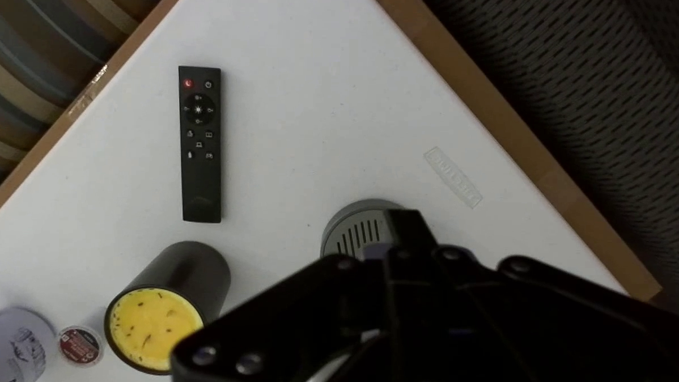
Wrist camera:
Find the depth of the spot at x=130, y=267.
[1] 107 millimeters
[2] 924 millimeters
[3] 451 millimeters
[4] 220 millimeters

3

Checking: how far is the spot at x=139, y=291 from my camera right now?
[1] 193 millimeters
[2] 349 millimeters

2

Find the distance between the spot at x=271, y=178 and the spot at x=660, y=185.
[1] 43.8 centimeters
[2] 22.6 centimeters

1

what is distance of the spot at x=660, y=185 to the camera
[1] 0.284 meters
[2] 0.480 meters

2

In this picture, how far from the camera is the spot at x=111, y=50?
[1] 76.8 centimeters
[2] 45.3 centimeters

2

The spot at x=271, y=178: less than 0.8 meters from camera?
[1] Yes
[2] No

1

